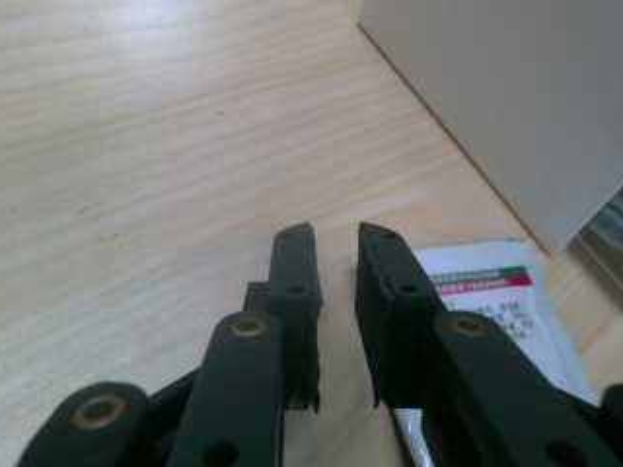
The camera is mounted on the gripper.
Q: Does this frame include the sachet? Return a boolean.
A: True
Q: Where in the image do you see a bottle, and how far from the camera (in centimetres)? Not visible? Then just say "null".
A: null
